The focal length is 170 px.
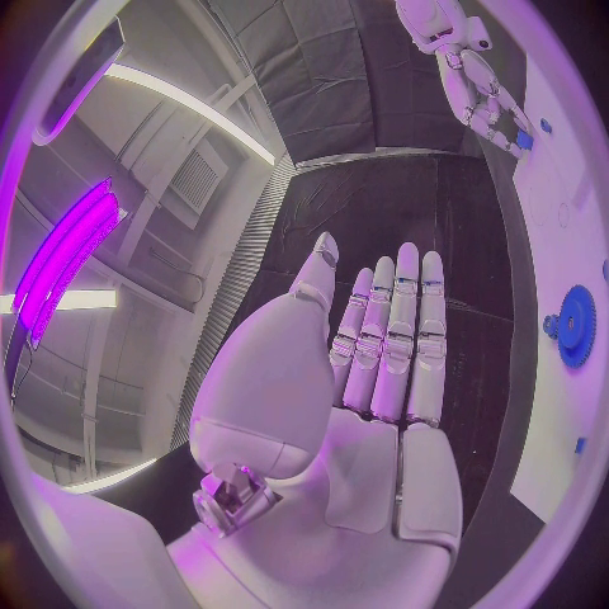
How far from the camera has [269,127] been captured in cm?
207.1

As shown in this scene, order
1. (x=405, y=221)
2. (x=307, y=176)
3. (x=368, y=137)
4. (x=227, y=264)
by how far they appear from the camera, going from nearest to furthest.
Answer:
1. (x=405, y=221)
2. (x=368, y=137)
3. (x=307, y=176)
4. (x=227, y=264)

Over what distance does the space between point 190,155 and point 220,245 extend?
0.96 metres

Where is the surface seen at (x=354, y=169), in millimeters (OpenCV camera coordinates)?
(330, -762, 1041)

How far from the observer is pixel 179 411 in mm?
1216

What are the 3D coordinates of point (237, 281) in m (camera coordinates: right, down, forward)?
(-0.573, -0.160, 1.346)

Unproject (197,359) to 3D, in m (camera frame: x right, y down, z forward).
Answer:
(-0.970, 0.385, 1.307)

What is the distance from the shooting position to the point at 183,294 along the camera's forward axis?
5.089 ft

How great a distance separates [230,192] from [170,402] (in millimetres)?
2041

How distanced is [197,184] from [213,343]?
1536 mm

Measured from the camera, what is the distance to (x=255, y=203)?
187.0 centimetres

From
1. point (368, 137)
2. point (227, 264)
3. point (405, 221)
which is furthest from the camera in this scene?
point (227, 264)

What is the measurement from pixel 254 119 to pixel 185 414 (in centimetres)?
311.0

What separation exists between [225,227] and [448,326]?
209.8cm

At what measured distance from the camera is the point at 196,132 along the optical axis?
1.21 metres

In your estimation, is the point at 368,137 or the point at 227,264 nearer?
the point at 368,137

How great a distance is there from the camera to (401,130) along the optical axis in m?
0.82

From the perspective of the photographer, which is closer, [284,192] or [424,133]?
[424,133]

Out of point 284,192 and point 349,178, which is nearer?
point 349,178

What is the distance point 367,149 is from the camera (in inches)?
39.16

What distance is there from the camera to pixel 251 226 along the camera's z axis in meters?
1.56

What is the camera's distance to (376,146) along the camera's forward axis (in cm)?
98.5

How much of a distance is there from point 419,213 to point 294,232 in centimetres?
76.9
